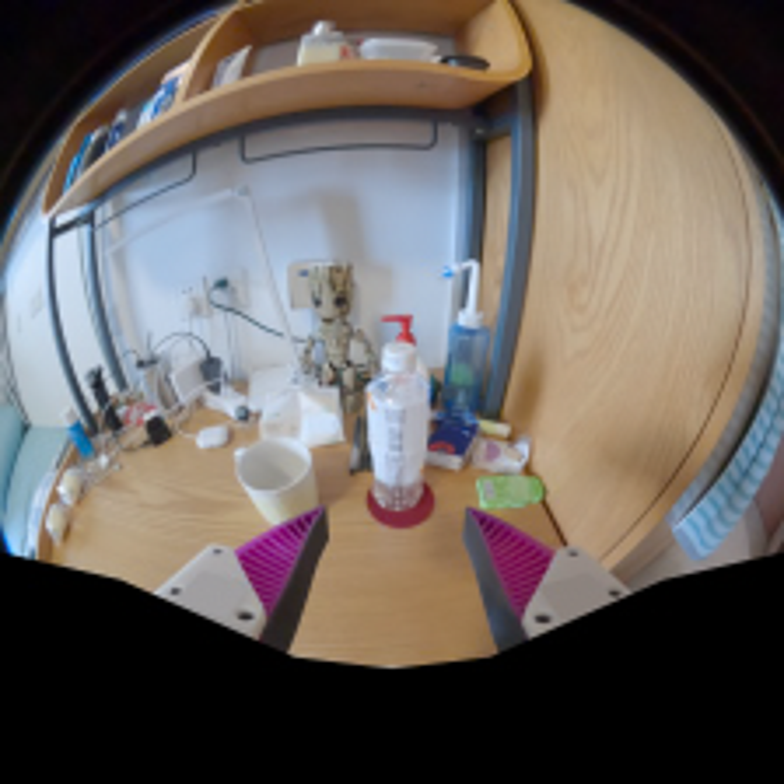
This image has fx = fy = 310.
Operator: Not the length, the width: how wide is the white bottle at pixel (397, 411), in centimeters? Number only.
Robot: 5.2
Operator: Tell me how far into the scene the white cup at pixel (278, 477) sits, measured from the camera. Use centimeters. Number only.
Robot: 36.8
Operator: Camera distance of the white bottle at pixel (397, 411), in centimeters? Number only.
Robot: 26.2
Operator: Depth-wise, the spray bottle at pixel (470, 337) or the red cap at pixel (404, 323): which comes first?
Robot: red cap
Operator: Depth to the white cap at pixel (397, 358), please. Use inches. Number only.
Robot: 10.2
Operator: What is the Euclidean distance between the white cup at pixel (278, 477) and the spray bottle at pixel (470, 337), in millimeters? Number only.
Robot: 330
